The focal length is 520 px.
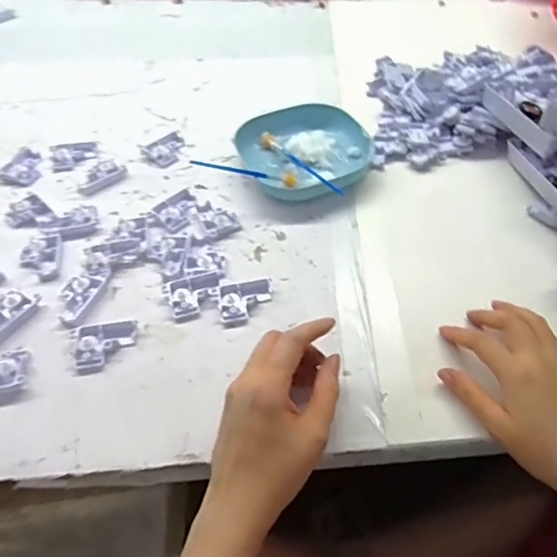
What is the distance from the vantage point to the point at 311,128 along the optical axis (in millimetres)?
606

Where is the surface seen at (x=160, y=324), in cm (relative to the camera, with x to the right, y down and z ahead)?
(-9.6, 3.7, 46.6)

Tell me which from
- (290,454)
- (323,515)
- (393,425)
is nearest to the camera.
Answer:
(290,454)

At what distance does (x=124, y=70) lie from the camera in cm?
74.5

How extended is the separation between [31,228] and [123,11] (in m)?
0.497

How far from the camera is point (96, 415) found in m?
0.424

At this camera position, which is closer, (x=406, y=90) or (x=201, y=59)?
(x=406, y=90)

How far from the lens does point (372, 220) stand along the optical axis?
523mm

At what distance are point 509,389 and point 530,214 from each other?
0.734 feet

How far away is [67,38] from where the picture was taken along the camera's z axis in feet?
2.690

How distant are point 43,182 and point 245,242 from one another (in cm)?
24.3

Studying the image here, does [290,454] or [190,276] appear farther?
[190,276]

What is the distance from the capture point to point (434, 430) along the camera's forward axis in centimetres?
38.3

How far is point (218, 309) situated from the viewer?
1.532 ft

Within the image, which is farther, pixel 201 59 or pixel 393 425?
pixel 201 59

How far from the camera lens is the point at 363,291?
1.541ft

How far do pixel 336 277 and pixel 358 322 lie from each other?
0.175ft

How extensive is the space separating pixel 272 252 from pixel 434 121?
25.8 centimetres

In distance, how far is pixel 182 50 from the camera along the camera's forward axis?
0.774m

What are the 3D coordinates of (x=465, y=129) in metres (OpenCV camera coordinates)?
(0.216, -0.171, 0.557)

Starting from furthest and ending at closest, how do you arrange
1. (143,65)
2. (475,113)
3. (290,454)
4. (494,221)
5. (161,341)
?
(143,65) → (475,113) → (494,221) → (161,341) → (290,454)

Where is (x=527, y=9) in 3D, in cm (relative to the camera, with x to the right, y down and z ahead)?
(42.1, -45.6, 79.1)

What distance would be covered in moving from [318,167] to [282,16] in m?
0.387
